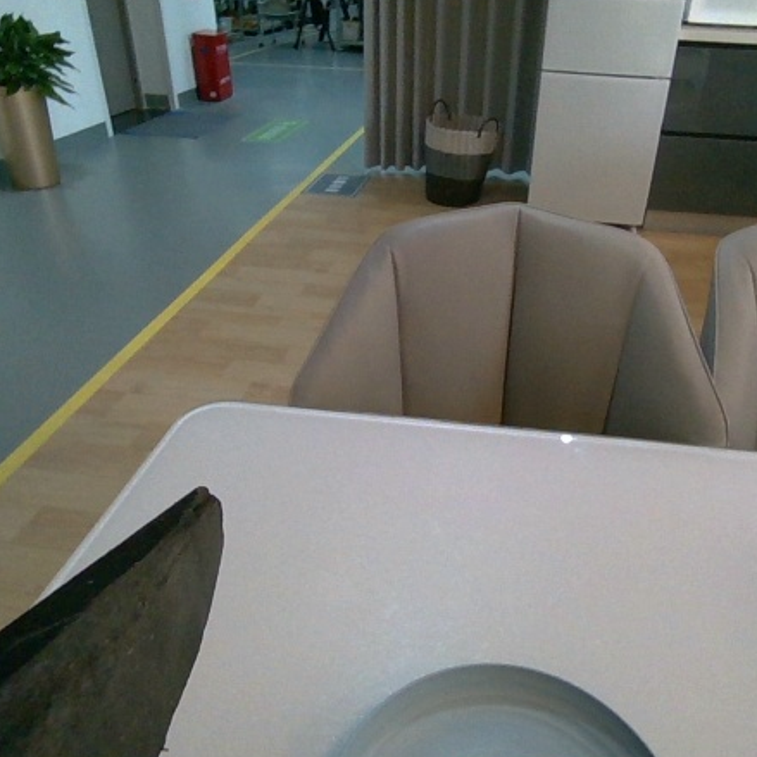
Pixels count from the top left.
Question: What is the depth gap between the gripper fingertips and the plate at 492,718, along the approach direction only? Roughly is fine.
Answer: Approx. 7in.

